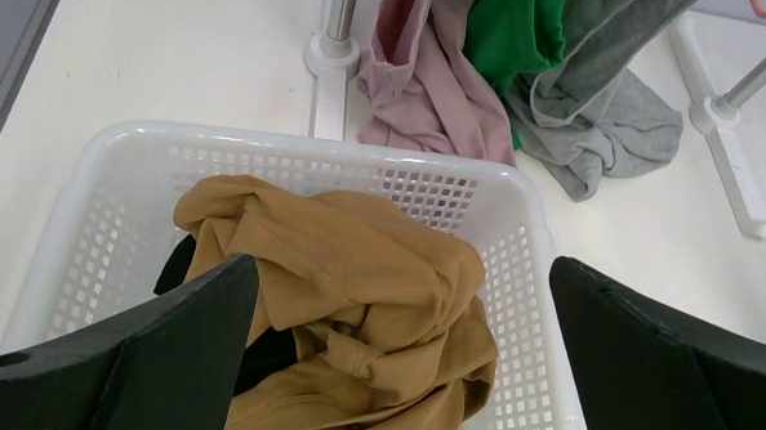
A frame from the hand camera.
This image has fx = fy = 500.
Question: With 12 o'clock as straight ahead, which is closer to the direction of the white basket seen at 110,236 for a viewer at the camera looking where it looks: 3 o'clock or 9 o'clock?
Answer: 9 o'clock

Question: When the white basket seen at 110,236 is dragged toward the photo's centre, which side of it leads, left or right?
Answer: right

